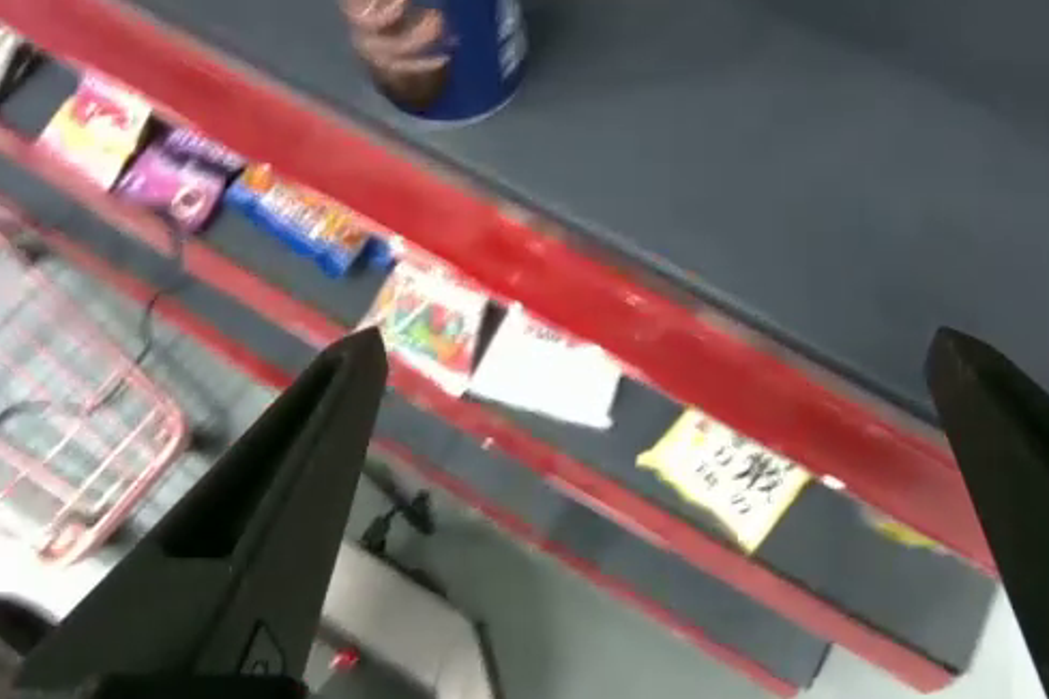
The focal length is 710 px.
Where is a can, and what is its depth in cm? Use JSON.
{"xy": [440, 46], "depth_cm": 23.2}
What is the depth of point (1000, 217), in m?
0.264
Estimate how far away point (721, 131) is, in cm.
27.5
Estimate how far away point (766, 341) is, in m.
0.246
